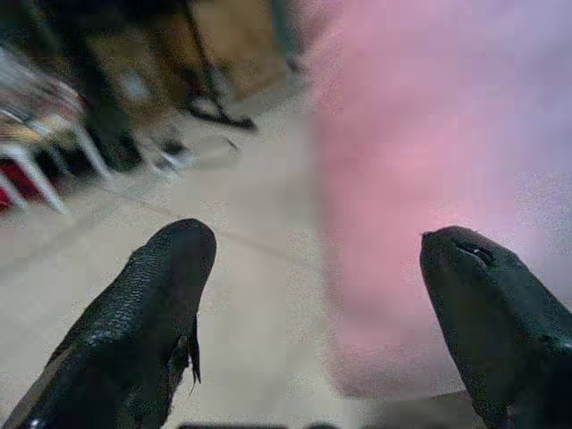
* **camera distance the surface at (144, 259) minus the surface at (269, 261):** -77.2 cm
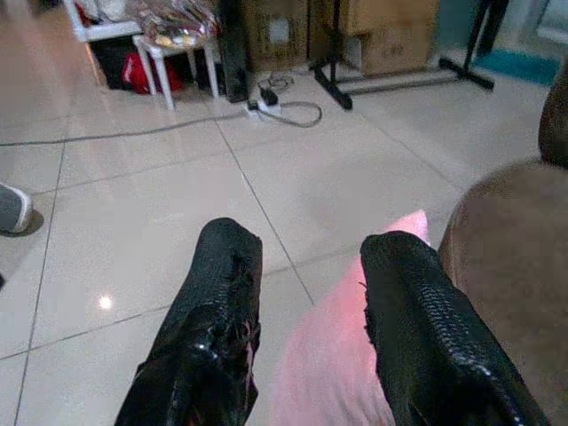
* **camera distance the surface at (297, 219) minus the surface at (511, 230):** 56.7 cm
